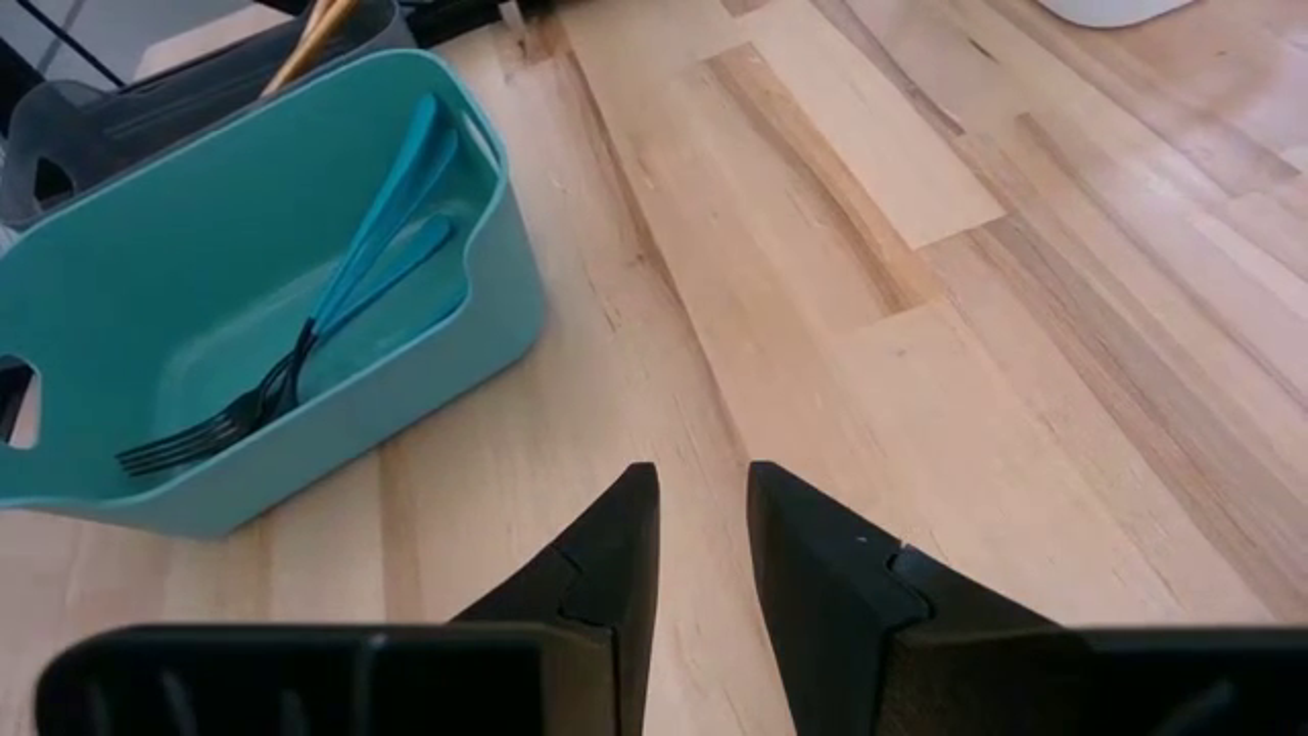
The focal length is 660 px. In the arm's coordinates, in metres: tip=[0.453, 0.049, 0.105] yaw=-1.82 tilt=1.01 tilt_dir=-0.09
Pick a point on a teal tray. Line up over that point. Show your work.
Teal tray: pixel (160, 285)
Going straight down, the gripper lands at: (772, 649)
Gap right in the image ≈ -0.257 m
Gap up in the image ≈ 0.159 m
Image right, in the arm's axes = (cos(yaw), sin(yaw)) = (cos(-1.82), sin(-1.82)) = (-0.247, -0.969)
Image up, in the arm's axes = (-sin(yaw), cos(yaw)) = (0.969, -0.247)
Move = gap right * image right + gap up * image up = -0.257 * (-0.247, -0.969) + 0.159 * (0.969, -0.247) = (0.218, 0.210) m
Goal = tip + move = (0.453, 0.049) + (0.218, 0.210) = (0.671, 0.259) m
Length of the move = sqrt(0.218^2 + 0.210^2) = 0.303 m
Lined up already (within 0.02 m)? 0.303 >= 0.02, so no
